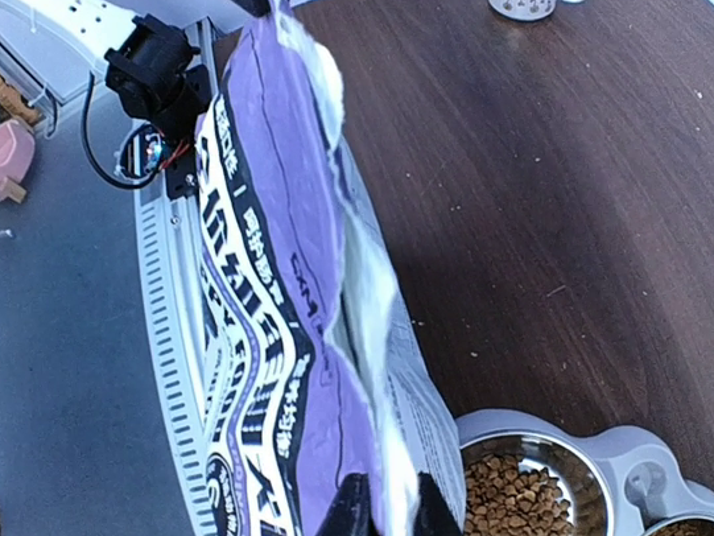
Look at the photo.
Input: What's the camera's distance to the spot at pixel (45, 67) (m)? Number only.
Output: 0.525
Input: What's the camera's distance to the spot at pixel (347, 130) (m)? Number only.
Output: 0.447
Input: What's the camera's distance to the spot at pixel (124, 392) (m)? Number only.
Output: 0.397
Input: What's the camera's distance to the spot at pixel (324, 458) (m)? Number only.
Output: 0.117
